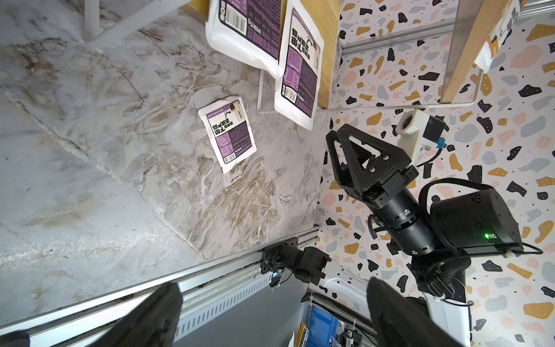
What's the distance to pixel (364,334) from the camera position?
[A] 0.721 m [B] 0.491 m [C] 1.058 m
A
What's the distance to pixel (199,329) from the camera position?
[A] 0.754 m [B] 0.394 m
B
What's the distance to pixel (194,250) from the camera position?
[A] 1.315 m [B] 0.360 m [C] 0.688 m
B
